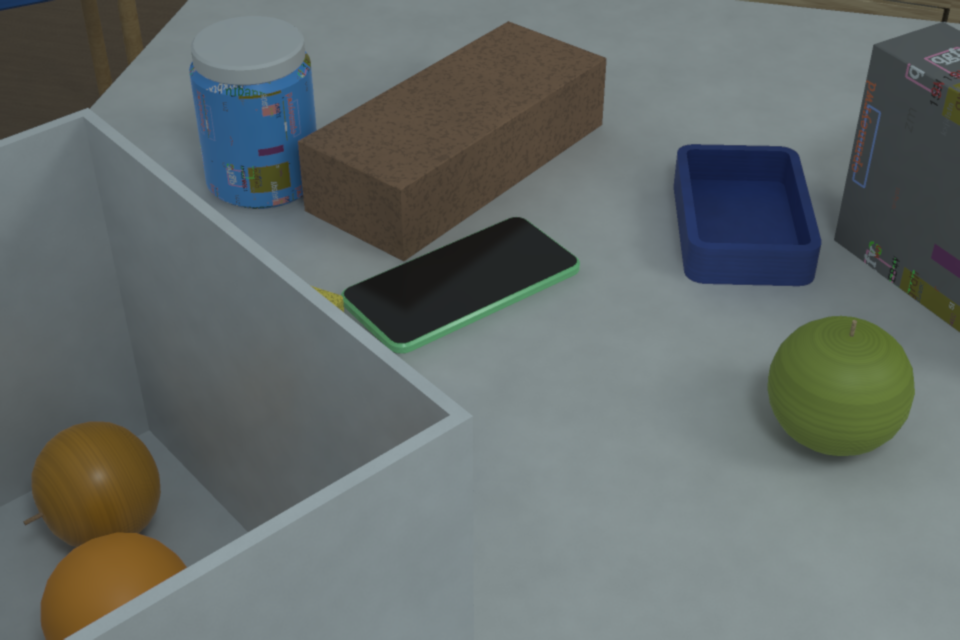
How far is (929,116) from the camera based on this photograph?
0.85m

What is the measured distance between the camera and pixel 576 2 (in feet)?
4.17

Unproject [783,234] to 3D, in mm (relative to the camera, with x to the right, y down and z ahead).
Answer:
(218, -61, 976)

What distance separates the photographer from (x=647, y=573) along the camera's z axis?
737 mm

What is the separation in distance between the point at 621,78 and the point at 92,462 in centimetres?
62.1

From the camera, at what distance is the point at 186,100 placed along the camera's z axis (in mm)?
1129

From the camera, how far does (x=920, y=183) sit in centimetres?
88.1

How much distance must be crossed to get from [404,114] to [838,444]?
405 mm

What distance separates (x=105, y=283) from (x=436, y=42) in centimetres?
54.4

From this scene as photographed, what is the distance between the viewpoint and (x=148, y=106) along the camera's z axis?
44.16 inches

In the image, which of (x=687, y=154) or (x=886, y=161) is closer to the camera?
(x=886, y=161)

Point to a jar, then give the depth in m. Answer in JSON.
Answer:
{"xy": [252, 109], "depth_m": 0.947}

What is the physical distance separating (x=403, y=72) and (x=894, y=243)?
454 millimetres

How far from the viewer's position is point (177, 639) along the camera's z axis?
1.510ft

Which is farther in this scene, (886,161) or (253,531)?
(886,161)

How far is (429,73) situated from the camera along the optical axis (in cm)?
103.9

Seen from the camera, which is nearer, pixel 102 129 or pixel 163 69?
pixel 102 129

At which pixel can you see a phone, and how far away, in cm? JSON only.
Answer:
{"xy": [458, 284], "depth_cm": 92.2}

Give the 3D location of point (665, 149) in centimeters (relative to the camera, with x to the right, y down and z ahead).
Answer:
(14.6, -13.4, 107.0)
